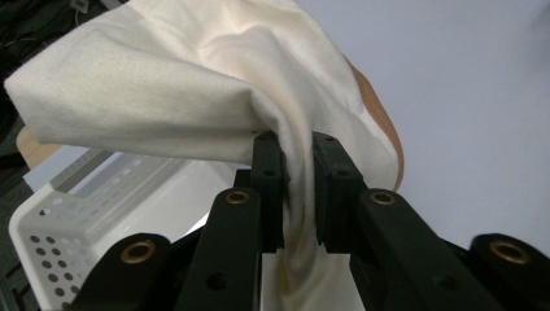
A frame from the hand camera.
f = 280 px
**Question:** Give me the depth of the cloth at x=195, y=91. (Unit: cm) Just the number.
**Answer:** 10.0

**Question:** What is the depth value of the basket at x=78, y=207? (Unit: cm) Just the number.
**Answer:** 27.5

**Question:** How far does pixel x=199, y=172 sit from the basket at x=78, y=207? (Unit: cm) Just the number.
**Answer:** 12.0

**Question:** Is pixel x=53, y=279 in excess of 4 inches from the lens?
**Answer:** Yes.

